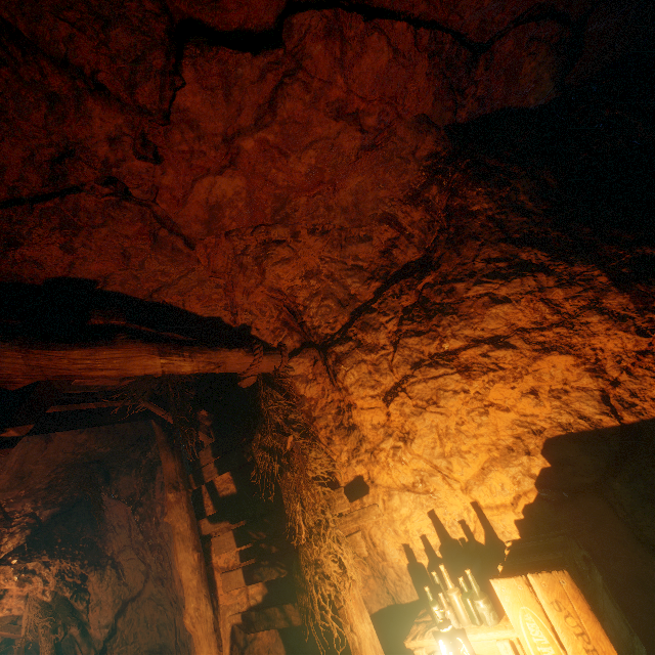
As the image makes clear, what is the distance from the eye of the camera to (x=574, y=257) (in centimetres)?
294

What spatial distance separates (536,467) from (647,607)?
1.16 m

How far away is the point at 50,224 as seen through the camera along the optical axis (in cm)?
229

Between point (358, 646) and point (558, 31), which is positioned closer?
point (558, 31)

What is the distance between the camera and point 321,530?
3.56 meters

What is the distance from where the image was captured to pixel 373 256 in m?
3.88

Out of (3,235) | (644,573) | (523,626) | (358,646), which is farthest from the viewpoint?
(358,646)

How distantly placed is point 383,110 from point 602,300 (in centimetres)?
241

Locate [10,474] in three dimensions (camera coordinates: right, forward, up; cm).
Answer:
(-519, 537, -241)

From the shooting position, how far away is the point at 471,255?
3.28 meters

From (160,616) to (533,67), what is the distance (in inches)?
397

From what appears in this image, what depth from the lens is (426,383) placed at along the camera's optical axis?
144 inches

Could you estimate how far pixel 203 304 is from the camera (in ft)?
12.1

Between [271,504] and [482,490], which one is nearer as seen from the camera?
[482,490]

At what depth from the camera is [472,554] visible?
362cm

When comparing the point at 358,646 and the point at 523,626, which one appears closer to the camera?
the point at 523,626

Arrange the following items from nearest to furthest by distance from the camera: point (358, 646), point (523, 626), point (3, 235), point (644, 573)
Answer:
point (3, 235) < point (523, 626) < point (644, 573) < point (358, 646)

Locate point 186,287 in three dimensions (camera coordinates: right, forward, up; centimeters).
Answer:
(-149, 347, 43)

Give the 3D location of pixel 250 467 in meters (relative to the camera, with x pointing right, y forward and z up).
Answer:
(-1.18, 5.02, -2.14)

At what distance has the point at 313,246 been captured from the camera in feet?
11.7

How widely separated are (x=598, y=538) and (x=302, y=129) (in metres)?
4.15

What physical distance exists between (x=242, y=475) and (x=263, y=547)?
1.04m

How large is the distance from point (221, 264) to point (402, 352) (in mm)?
2206
